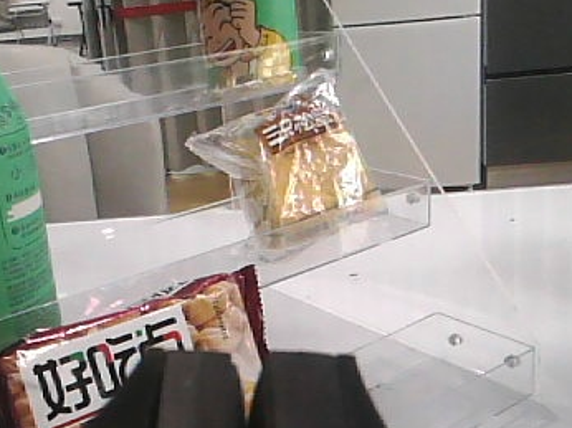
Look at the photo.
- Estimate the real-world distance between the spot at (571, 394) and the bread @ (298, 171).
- 22.1 cm.
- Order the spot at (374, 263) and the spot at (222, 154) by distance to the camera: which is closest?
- The spot at (222, 154).
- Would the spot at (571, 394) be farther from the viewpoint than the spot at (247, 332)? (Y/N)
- Y.
